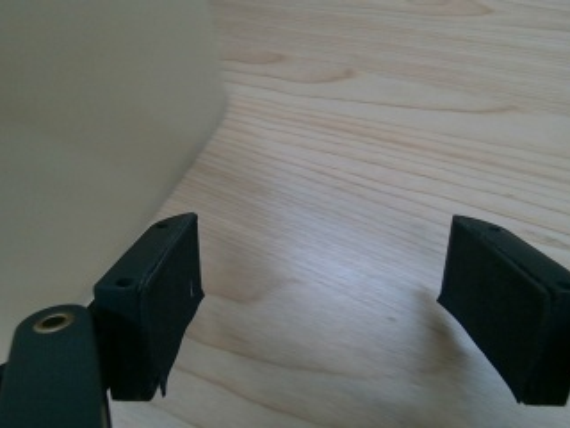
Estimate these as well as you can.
depth from camera for the spot at column 417, row 150
In inches, please.

5.5in.

Answer this for the image: the spot at column 127, row 86 closer to the camera than the spot at column 332, row 156? (Y/N)

Y.

If I'm looking through this camera, how far away is the spot at column 255, row 257? In inches, please.

4.9in.

